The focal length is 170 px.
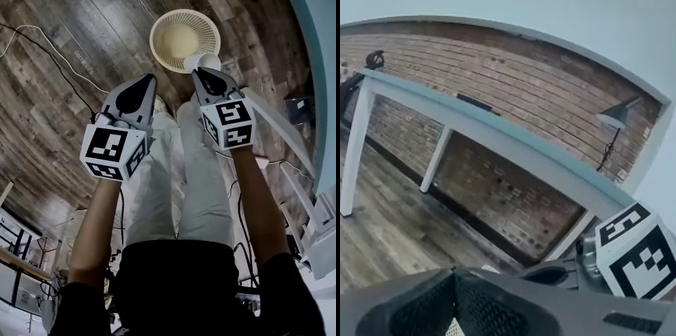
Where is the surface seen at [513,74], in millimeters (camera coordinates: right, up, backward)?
(66, 649, -1164)

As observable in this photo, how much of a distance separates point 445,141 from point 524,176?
25.16 inches

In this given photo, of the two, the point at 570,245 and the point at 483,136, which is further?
the point at 570,245

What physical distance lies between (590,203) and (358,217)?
1.050 metres

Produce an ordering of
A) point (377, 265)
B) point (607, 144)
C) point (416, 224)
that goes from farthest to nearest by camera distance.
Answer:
point (607, 144) > point (416, 224) > point (377, 265)

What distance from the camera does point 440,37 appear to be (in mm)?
1255

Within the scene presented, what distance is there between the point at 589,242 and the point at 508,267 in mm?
1078

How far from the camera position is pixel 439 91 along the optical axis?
1283 millimetres

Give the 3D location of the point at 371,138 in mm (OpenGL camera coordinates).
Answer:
(-1492, 375, -1490)

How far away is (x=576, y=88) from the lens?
1093mm

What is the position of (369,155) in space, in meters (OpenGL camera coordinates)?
(-1.328, 0.156, -1.307)

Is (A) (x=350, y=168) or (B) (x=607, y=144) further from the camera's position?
(B) (x=607, y=144)

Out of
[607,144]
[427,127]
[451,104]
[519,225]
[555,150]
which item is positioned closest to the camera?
[555,150]

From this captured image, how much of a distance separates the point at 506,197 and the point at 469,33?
1.335 m

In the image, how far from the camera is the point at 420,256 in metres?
0.733

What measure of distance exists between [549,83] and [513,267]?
4.129 feet

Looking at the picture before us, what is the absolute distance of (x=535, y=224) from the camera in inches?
46.58

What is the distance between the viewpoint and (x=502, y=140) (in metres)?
0.397

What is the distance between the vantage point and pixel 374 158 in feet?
4.350

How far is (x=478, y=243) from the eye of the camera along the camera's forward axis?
113.8 cm

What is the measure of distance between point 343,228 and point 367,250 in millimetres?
187

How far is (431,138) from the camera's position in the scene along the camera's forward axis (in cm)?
132.1

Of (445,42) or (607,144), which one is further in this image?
(445,42)
